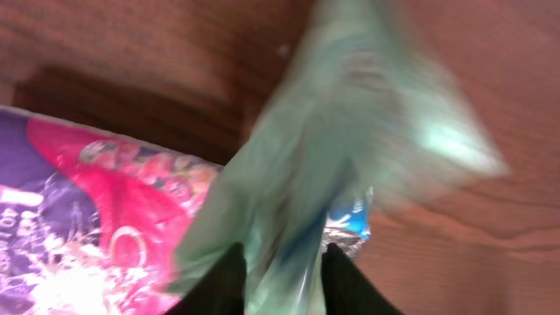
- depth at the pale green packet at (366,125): 0.20m
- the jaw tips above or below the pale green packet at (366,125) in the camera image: below
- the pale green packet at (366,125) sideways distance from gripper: 0.06m right
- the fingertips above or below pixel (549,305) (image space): above
